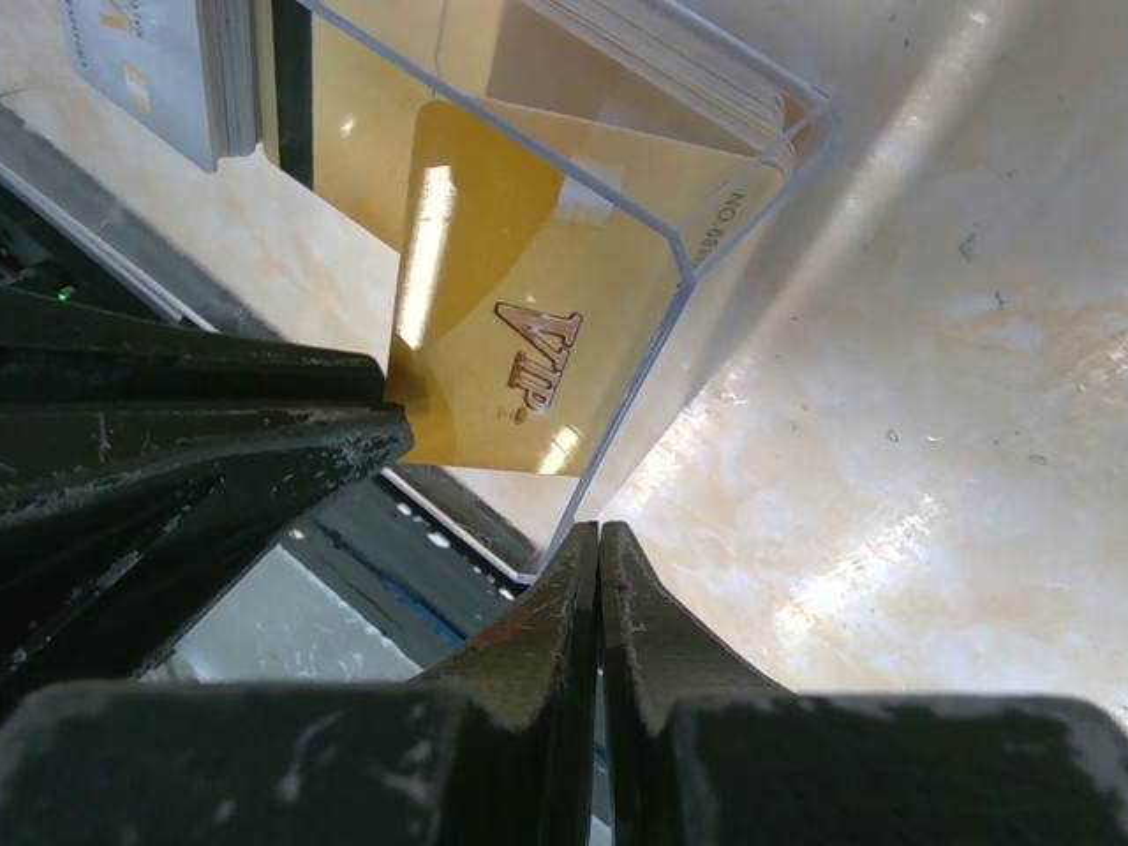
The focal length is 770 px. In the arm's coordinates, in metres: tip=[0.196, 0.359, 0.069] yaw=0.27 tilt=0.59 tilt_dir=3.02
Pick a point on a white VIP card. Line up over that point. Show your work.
White VIP card: pixel (140, 57)
Going straight down, the gripper lands at: (722, 396)
Error right in the picture: about -0.146 m
Error up in the picture: about 0.066 m
Picture right, in the arm's axes = (cos(yaw), sin(yaw)) = (cos(0.27), sin(0.27)) = (0.964, 0.267)
Picture up, in the arm's axes = (-sin(yaw), cos(yaw)) = (-0.267, 0.964)
Move = error right * picture right + error up * picture up = -0.146 * (0.964, 0.267) + 0.066 * (-0.267, 0.964) = (-0.158, 0.025) m
Target = tip + move = (0.196, 0.359) + (-0.158, 0.025) = (0.038, 0.384) m
Distance to move = sqrt((-0.158)^2 + 0.025^2) = 0.160 m
Lined up before moving (within 0.02 m)? 0.160 >= 0.02, so no
